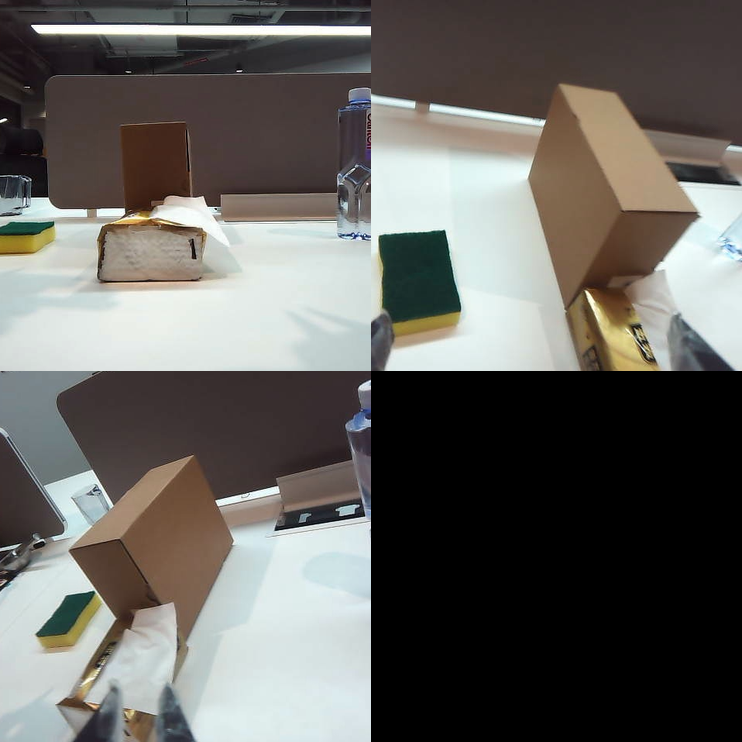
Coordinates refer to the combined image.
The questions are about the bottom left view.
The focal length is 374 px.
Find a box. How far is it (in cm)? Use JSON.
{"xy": [154, 539], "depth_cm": 47.2}
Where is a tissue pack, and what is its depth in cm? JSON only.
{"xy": [129, 672], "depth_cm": 40.9}
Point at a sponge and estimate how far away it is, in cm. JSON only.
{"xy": [69, 619], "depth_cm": 62.6}
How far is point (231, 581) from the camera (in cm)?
57.2
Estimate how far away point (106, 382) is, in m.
0.730
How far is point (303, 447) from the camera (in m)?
0.658
